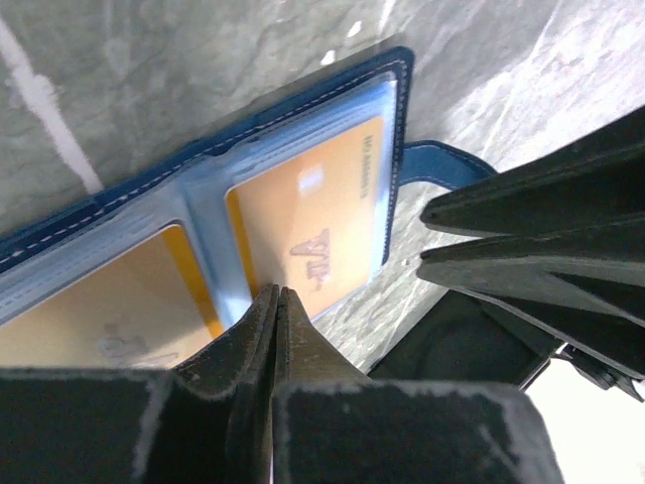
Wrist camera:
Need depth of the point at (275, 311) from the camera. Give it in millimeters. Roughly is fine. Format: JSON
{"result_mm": 118}
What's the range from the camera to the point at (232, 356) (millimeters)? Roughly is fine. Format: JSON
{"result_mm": 85}
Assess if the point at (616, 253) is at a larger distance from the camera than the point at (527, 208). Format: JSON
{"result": false}
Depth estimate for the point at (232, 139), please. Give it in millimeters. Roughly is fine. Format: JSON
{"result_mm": 110}
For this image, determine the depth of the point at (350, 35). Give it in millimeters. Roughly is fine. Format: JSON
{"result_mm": 120}
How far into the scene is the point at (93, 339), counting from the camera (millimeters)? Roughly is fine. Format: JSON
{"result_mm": 107}
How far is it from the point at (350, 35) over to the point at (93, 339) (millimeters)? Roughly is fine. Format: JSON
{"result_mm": 106}
